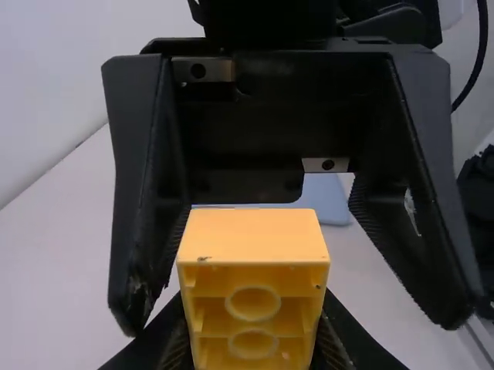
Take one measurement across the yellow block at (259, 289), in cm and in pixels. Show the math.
True size ~ 3.1 cm
Edge pixels: (181, 289), (326, 289)
Size in pixels = 326 - 181 = 145 px
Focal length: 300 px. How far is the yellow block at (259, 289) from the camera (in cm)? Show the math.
Depth = focal length * true size / size in pixels = 300 * 3.1 / 145 = 6.4 cm
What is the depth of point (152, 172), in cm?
7.5
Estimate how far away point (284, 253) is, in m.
0.063
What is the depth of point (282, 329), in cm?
7.2
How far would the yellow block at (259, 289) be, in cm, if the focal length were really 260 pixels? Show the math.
Depth = focal length * true size / size in pixels = 260 * 3.1 / 145 = 5.6 cm
